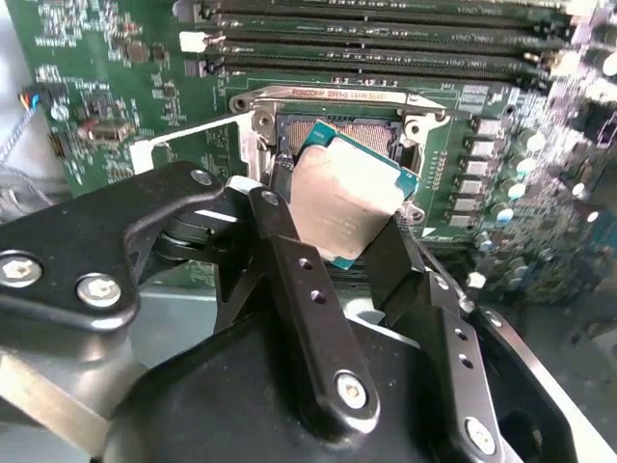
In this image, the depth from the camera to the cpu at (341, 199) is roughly 14.6 cm.
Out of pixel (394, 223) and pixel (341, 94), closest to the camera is pixel (394, 223).
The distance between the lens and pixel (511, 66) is 16.2 cm.
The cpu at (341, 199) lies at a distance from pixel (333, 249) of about 2.3 cm.
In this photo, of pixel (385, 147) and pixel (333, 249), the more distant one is pixel (385, 147).
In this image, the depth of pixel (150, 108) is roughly 18.1 cm.
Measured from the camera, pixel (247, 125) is 17.2 cm away.
